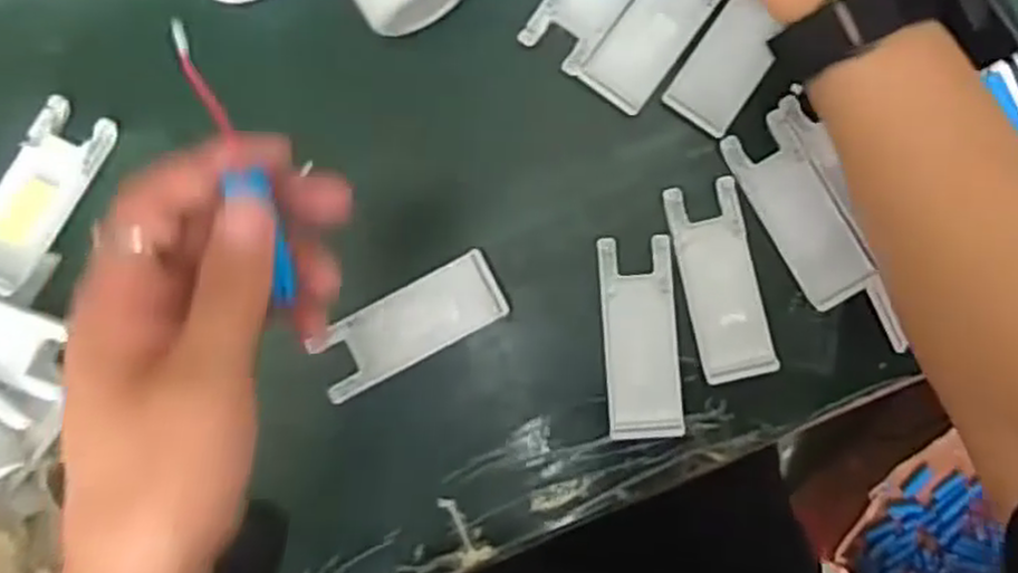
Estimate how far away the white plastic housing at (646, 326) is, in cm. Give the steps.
Opposite edges: (655, 235), (669, 439)
Physical size: about 10.8 cm
Apparent size = sqrt((669 - 655)^2 + (439 - 235)^2) = 204 px
Focal length: about 810 px
Depth = focal length * physical size / apparent size = 810 * 10.8 / 204 = 42.9 cm
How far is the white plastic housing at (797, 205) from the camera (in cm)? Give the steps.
Opposite edges: (732, 136), (833, 307)
Physical size: about 10.7 cm
Apparent size = sqrt((833 - 732)^2 + (307 - 136)^2) = 199 px
Depth = focal length * physical size / apparent size = 810 * 10.7 / 199 = 43.6 cm
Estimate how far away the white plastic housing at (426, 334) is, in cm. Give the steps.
Opposite edges: (327, 393), (507, 299)
Physical size: about 11.0 cm
Apparent size = sqrt((507 - 327)^2 + (393 - 299)^2) = 203 px
Depth = focal length * physical size / apparent size = 810 * 11.0 / 203 = 43.9 cm
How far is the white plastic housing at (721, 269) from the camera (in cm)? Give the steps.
Opposite edges: (677, 188), (723, 385)
Physical size: about 10.7 cm
Apparent size = sqrt((723 - 677)^2 + (385 - 188)^2) = 202 px
Depth = focal length * physical size / apparent size = 810 * 10.7 / 202 = 42.9 cm
